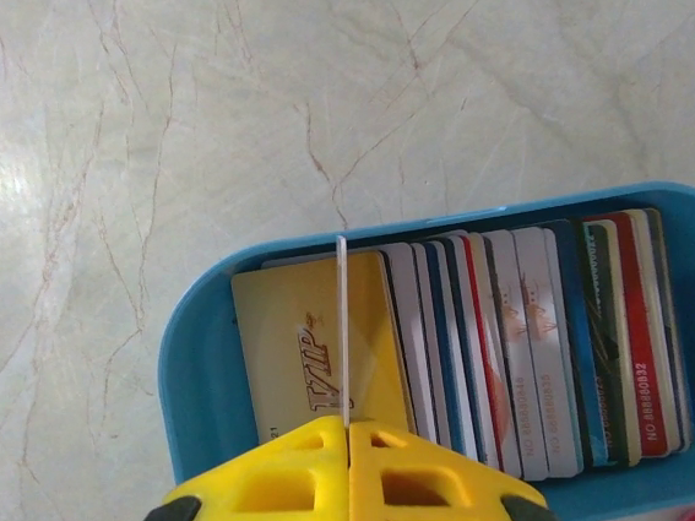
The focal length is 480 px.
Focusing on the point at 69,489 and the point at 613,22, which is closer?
the point at 69,489

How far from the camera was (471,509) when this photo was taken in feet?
0.20

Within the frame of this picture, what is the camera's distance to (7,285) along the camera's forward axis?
170mm

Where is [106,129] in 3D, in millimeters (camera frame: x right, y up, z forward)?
(-88, 48, 173)

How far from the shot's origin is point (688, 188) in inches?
5.84

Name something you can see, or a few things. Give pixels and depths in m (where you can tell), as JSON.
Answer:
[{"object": "blue oval tray", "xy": [201, 376], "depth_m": 0.157}, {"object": "credit cards", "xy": [532, 338], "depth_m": 0.160}, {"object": "white card", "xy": [343, 314]}, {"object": "gold VIP card", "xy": [307, 362], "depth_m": 0.161}]

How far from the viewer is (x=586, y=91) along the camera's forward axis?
192 millimetres

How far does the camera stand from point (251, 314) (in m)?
0.16

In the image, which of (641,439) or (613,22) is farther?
(613,22)

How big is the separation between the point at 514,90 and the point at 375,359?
118mm

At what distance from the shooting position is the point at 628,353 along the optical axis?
16.4cm

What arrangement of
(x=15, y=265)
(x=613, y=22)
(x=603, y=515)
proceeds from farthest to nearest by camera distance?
(x=613, y=22)
(x=15, y=265)
(x=603, y=515)

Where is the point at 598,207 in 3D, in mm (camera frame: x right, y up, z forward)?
(86, 18, 165)

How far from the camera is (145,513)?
175 millimetres

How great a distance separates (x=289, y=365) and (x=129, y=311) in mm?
63

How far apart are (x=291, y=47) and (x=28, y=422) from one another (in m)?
0.17

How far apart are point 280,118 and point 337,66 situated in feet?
0.10

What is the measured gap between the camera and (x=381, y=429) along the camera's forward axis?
8.4 cm
